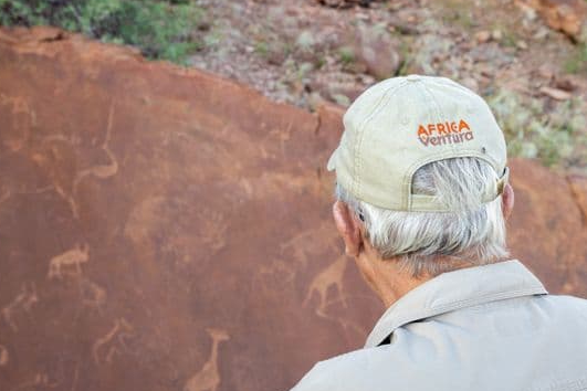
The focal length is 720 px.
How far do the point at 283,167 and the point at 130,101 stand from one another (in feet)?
1.94

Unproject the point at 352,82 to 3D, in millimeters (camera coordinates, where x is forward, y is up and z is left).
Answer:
(3857, 607, -314)

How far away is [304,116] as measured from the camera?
2.73m

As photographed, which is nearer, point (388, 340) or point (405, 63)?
point (388, 340)

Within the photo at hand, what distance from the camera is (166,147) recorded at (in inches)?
98.8

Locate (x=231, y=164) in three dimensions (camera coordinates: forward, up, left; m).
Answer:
(2.56, 0.11, 0.22)

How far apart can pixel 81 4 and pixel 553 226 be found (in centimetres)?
219

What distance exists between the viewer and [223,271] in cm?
239

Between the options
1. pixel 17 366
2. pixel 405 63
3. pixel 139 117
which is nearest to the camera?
pixel 17 366

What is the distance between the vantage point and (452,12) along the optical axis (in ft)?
15.5

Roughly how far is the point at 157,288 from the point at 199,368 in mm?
289

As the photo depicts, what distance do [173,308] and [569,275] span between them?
144 centimetres

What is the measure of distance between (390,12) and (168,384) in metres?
3.10

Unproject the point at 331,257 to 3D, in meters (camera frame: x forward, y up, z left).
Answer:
(2.51, -0.22, -0.13)

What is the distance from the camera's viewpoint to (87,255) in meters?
2.30

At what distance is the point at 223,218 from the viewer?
247 centimetres

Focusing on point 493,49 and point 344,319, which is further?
point 493,49

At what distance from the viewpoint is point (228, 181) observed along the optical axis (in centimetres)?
253

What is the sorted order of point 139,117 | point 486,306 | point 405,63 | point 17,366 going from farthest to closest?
point 405,63
point 139,117
point 17,366
point 486,306

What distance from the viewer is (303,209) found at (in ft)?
8.43

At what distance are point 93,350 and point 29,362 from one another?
187 millimetres

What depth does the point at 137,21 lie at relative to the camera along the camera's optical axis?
134 inches
